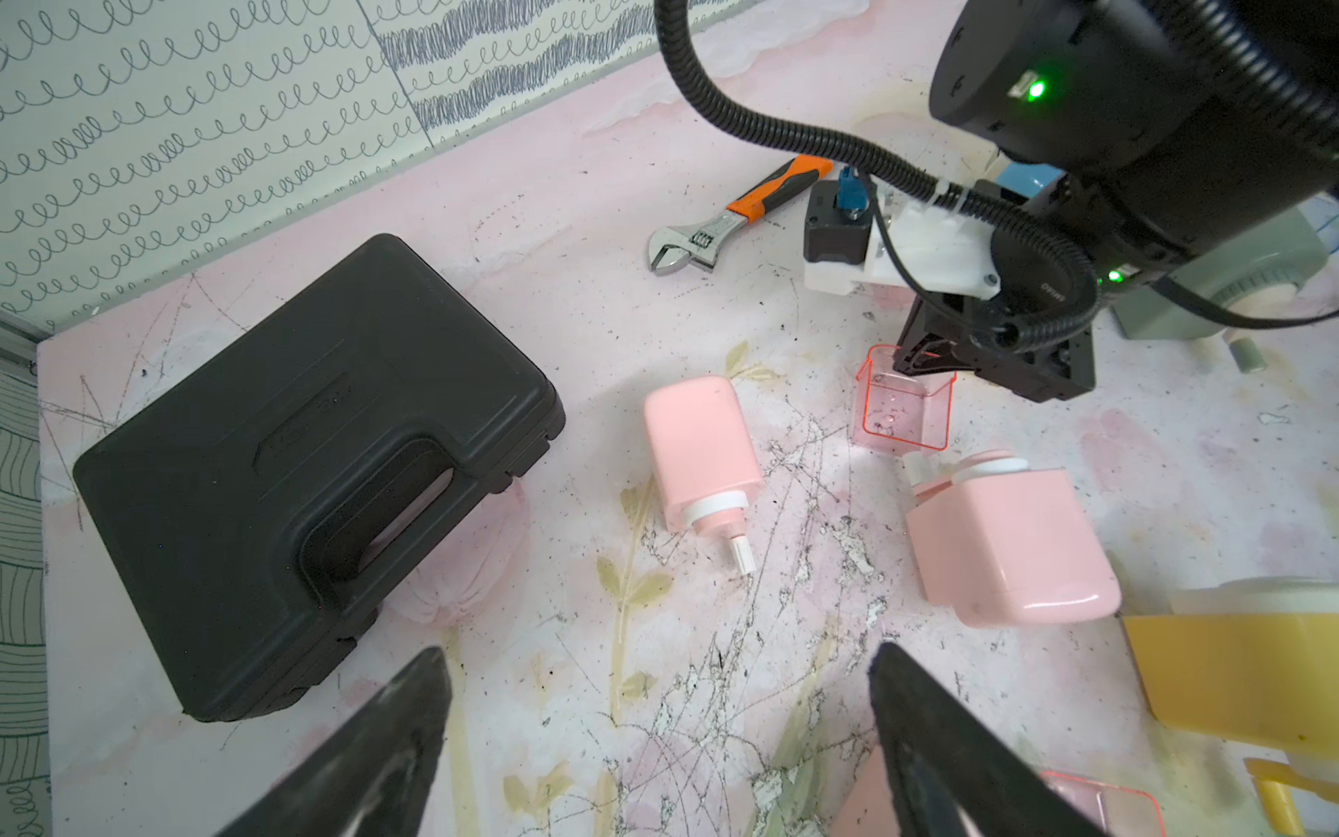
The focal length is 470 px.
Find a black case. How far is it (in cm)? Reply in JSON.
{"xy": [311, 471], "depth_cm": 26.5}
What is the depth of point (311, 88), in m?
0.40
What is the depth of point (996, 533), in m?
0.22
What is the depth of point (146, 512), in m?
0.26
